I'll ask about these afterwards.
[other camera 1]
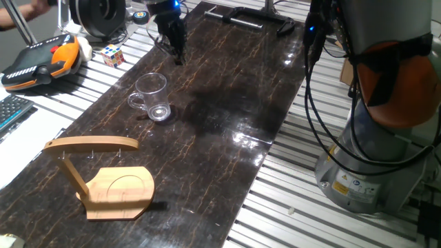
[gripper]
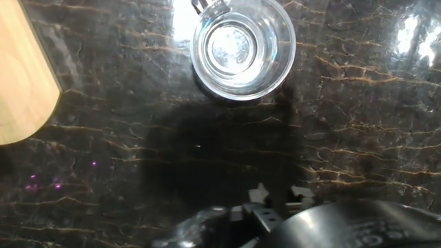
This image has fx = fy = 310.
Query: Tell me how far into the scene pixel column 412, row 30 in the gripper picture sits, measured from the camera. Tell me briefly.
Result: It's roughly 40.5 cm from the lens.
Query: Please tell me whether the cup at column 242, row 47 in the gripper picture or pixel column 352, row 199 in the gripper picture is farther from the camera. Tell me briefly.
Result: Probably pixel column 352, row 199 in the gripper picture.
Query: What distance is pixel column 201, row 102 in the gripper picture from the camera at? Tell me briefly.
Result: 40.6 cm, roughly.
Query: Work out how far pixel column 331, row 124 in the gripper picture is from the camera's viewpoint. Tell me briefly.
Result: Its depth is about 42.7 cm.
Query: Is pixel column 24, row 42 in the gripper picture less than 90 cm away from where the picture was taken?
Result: Yes
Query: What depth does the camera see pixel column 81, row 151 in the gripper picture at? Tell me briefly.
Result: About 41.0 cm from the camera.
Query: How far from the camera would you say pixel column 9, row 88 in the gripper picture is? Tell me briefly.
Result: Depth: 37.7 cm.
